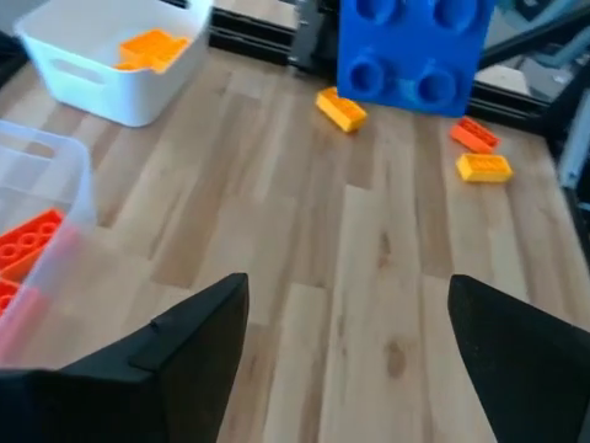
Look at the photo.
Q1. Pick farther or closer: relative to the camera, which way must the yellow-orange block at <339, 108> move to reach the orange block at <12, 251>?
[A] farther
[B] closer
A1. [B] closer

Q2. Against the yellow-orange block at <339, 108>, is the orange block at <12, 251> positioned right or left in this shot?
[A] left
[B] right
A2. [A] left

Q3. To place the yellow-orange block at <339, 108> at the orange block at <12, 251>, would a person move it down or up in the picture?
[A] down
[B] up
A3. [A] down

